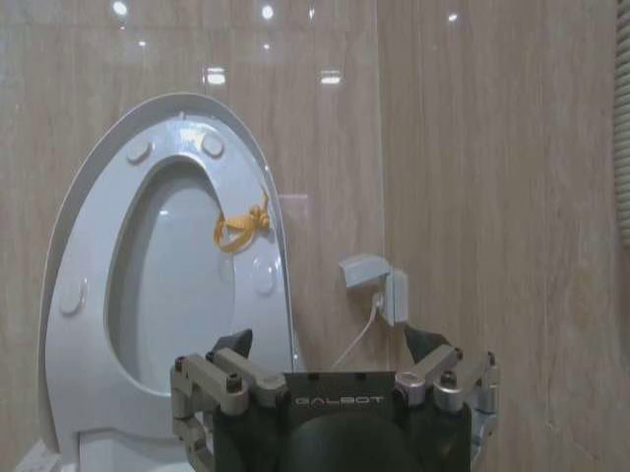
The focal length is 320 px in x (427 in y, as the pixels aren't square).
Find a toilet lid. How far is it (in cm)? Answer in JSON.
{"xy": [136, 265], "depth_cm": 56.5}
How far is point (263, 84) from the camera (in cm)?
87.1
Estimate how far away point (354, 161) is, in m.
0.89
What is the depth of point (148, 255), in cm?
57.9
